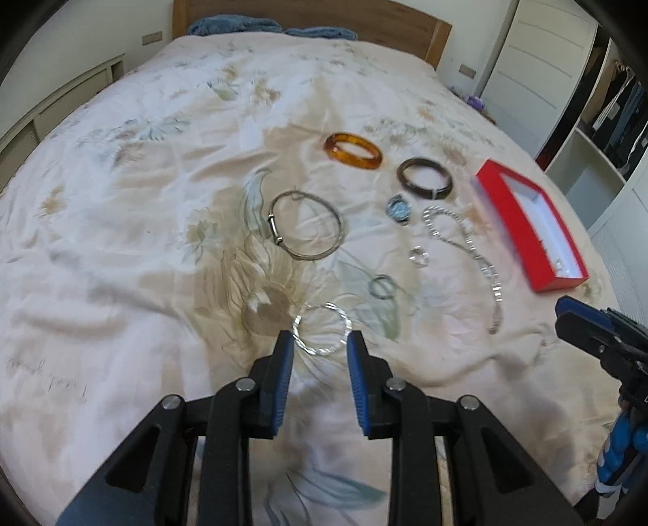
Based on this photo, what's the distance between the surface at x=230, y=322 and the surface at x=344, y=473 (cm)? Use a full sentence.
Going straight from the surface at x=230, y=322 to the surface at x=344, y=473 covers 12 cm.
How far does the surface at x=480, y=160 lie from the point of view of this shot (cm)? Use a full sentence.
From the lens, the surface at x=480, y=160 is about 37 cm away.
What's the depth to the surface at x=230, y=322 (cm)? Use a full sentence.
From the lens, the surface at x=230, y=322 is about 14 cm away.
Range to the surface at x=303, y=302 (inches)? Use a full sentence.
In this image, the depth of the surface at x=303, y=302 is roughly 7 in.
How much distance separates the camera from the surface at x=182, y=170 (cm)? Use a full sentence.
From where the picture was taken, the surface at x=182, y=170 is about 20 cm away.
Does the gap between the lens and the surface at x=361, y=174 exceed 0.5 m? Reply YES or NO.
NO.
